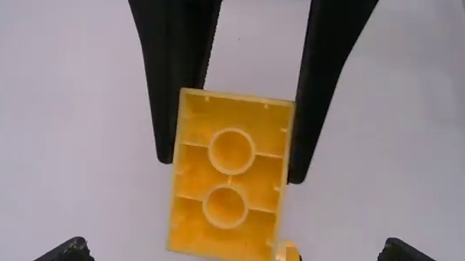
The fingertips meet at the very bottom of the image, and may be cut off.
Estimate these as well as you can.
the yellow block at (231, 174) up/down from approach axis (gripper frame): up by 2 centimetres
